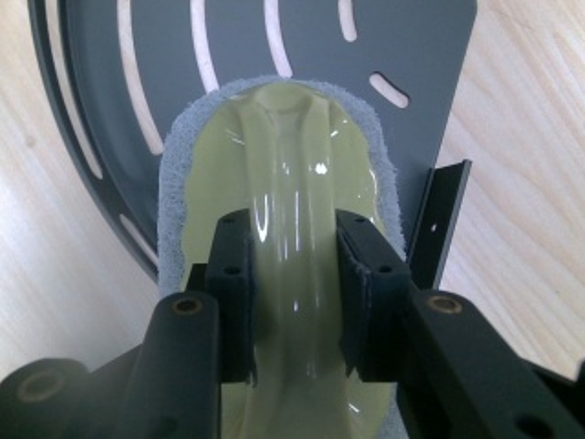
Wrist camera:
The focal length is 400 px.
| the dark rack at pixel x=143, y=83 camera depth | 20.8 centimeters |
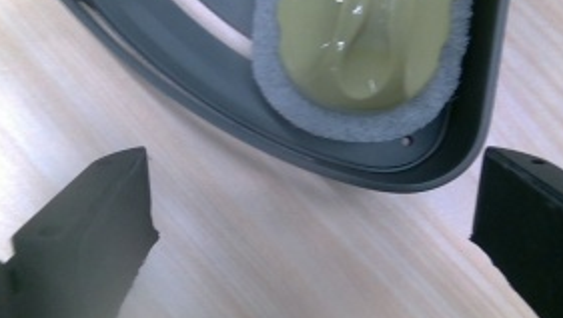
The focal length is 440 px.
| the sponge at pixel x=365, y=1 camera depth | 14.1 centimeters |
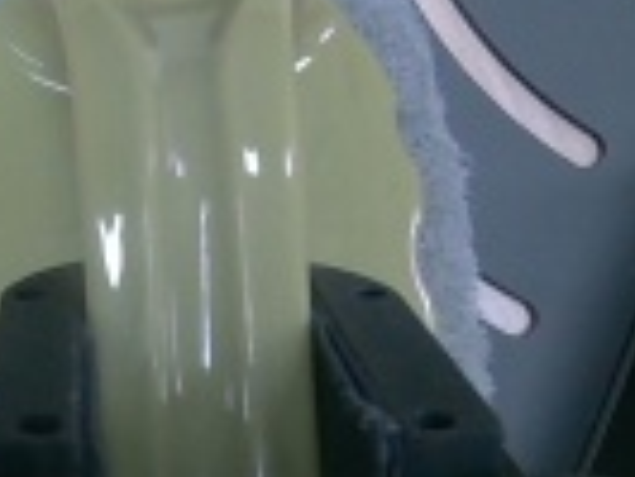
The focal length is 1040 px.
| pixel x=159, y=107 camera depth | 9.4 centimeters |
